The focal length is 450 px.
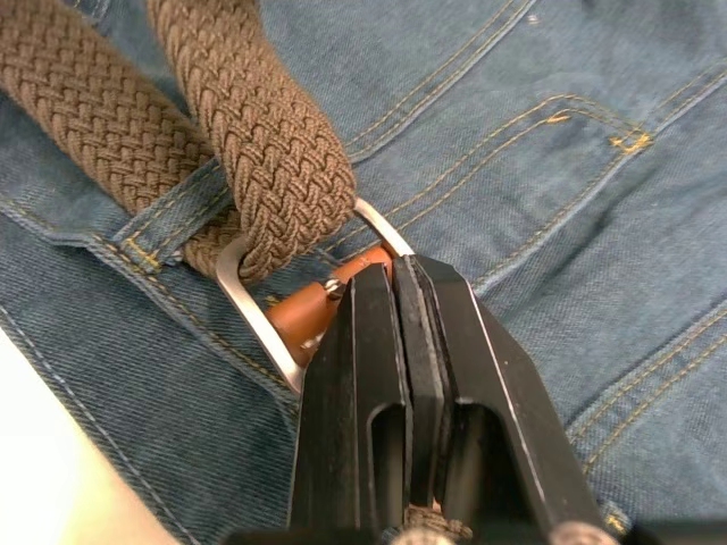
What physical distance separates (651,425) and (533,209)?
0.074 metres

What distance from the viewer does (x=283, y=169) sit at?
99 millimetres

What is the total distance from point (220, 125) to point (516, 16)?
17.7 cm

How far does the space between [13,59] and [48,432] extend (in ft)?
0.329

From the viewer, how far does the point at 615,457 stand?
0.386 feet

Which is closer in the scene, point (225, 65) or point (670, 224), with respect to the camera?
point (225, 65)

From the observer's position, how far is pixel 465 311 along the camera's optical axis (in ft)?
0.237

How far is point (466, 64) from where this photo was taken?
0.190m

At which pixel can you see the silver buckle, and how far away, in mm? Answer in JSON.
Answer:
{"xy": [244, 300], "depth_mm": 105}

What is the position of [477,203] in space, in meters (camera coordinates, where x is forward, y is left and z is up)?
(0.151, -0.039, 0.022)

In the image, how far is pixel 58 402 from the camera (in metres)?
0.119

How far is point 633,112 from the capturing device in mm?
184

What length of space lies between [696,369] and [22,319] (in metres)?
0.201

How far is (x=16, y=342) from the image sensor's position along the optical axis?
12.3 cm

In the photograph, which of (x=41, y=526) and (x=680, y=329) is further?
(x=680, y=329)

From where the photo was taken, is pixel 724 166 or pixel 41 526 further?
pixel 724 166

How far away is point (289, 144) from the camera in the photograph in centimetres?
10.0

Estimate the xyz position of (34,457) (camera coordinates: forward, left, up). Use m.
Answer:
(0.113, 0.085, -0.049)
